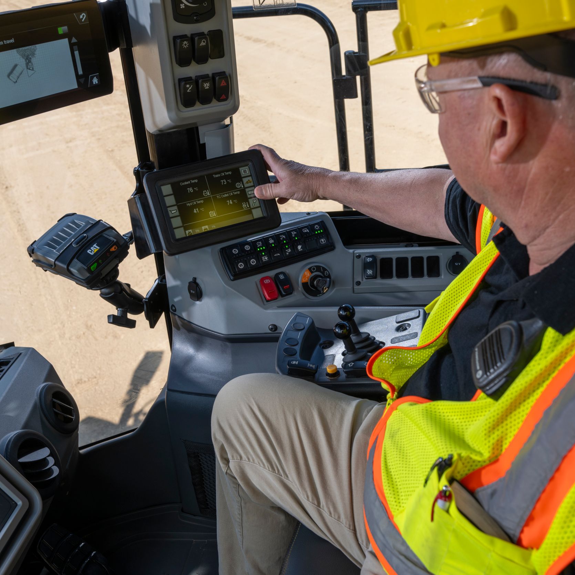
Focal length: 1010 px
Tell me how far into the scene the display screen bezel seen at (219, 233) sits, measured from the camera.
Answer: I'd estimate 159 centimetres.
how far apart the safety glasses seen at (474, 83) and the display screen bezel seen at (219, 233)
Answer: ~70 centimetres
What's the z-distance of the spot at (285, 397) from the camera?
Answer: Close to 135 centimetres.
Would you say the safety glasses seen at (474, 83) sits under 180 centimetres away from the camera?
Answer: yes
